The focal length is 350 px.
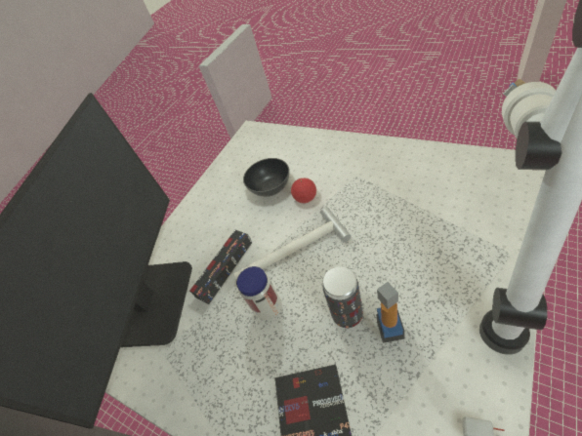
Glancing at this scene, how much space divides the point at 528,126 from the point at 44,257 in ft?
2.425

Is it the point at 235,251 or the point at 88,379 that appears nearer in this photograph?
the point at 88,379

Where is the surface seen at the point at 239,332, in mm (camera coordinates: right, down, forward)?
(-114, 255, 779)

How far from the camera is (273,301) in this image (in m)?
0.744

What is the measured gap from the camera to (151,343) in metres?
0.800

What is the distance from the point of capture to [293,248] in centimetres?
86.4

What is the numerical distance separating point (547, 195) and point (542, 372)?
49.32 inches

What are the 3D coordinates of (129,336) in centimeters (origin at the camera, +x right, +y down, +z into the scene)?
(-38.2, 27.9, 82.6)

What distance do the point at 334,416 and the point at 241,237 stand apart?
0.458 m

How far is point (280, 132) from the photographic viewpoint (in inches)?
47.74

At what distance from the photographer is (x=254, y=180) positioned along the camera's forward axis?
1055mm

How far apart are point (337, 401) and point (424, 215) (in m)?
0.477

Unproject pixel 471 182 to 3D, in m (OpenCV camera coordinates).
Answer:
(0.464, -0.091, 0.895)

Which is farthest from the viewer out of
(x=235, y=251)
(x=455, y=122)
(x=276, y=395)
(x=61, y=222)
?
(x=455, y=122)

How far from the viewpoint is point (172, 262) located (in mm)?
937

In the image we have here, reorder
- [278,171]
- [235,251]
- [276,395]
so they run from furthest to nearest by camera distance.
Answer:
[278,171] > [235,251] > [276,395]

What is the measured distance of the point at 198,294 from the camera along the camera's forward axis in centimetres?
82.1

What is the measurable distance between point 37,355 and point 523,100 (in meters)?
0.845

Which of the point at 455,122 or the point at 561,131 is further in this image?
the point at 455,122

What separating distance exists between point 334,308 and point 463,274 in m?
0.303

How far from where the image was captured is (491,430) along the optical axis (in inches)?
21.81

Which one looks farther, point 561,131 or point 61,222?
point 61,222

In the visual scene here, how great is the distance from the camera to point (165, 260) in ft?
3.149
